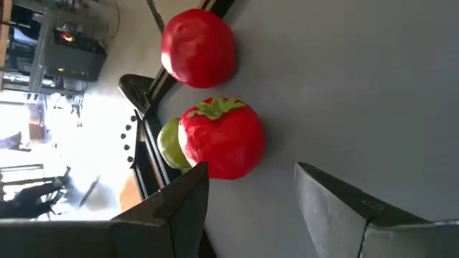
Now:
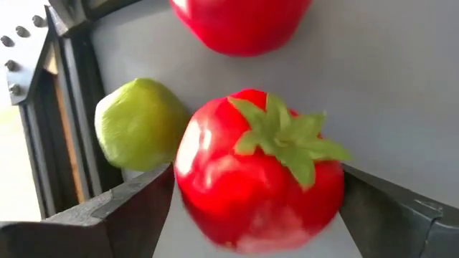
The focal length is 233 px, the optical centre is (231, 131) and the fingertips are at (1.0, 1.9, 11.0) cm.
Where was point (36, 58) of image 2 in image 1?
[135, 138]
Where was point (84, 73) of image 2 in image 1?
[155, 133]
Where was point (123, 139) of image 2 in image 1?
[169, 148]
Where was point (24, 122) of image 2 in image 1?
[135, 176]
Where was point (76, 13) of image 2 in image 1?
[146, 105]
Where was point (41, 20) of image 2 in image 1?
[134, 117]
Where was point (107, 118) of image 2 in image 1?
[161, 141]
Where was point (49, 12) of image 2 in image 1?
[136, 111]
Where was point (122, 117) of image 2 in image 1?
[166, 138]
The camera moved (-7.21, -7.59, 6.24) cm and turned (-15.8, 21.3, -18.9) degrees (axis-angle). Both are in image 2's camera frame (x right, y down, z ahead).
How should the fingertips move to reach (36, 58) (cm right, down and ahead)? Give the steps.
Match in image 1: (135, 138)
Lens distortion: small
Corrected for the turn = (135, 138) rotated by (15.8, -21.3, 18.9) degrees = (16, 4)
Disparity in y = 4 - 58 = -54 px
Pixels from centre = 4 - 131 = -127 px
Depth = (focal length × move down - pixels from centre × move ahead) / disparity = (233 × (-7.59) - (-127) × 6.24) / (-54) = (-1768.47 - (-792.48)) / (-54) = -975.99 / (-54) = 18.1 cm
Right of the camera ≈ -15.4 cm
Down from the camera ≈ -5.8 cm
Offset = (right, down, depth) - fingertips = (-15.4, -5.8, 18.1) - (1.0, 1.9, 11.0) = (-16.4, -7.7, 7.1) cm
Between the fingers? no
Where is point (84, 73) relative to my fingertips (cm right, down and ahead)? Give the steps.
Match in image 1: (155, 133)
Lens distortion: small
Corrected for the turn = (155, 133) rotated by (15.8, -21.3, 18.9) degrees = (50, 10)
Disparity in y = 10 - 73 = -63 px
Pixels from centre = 10 - 131 = -121 px
Depth = (focal length × move down - pixels from centre × move ahead) / disparity = (233 × (-7.59) - (-121) × 6.24) / (-63) = (-1768.47 - (-755.04)) / (-63) = -1013.43 / (-63) = 16.1 cm
Right of the camera ≈ -10.3 cm
Down from the camera ≈ -4.1 cm
Offset = (right, down, depth) - fingertips = (-10.3, -4.1, 16.1) - (1.0, 1.9, 11.0) = (-11.3, -6.0, 5.1) cm
Between the fingers? no
